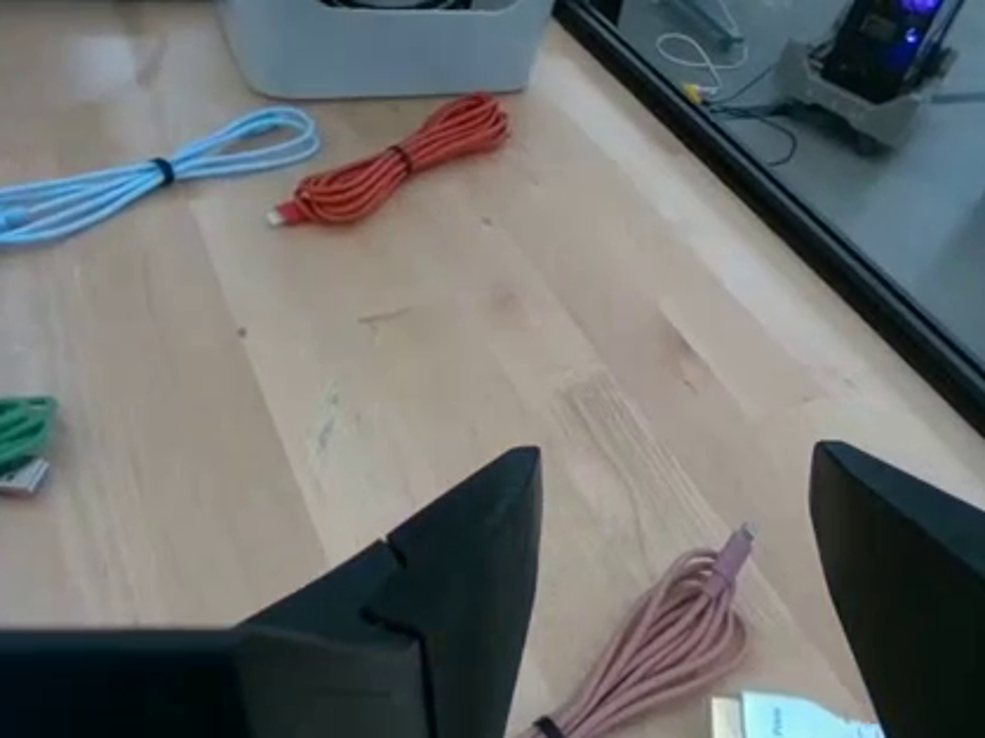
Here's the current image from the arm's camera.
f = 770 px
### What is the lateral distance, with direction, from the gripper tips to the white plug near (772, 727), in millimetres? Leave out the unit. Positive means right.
+41

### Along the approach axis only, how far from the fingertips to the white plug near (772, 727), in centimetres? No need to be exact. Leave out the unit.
8

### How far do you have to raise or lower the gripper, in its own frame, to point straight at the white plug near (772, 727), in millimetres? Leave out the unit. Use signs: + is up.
-137

